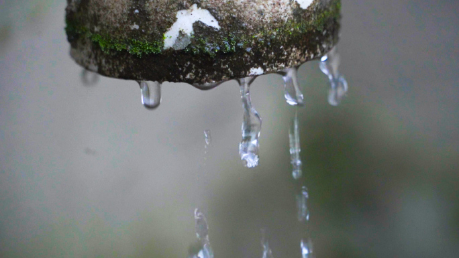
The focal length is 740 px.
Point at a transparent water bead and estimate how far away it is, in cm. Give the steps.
Pixel: (249, 126)
Opposite edges: (247, 77), (251, 167)
Size in the image = √((251 - 247)² + (167 - 77)²) = 90 px
True size ≈ 2.4 cm
Distance from the camera = focal length × true size / size in the image = 740 × 2.4 / 90 = 19.7 cm
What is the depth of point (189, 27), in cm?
16.9
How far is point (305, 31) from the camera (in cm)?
17.8
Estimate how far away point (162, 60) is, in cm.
17.3
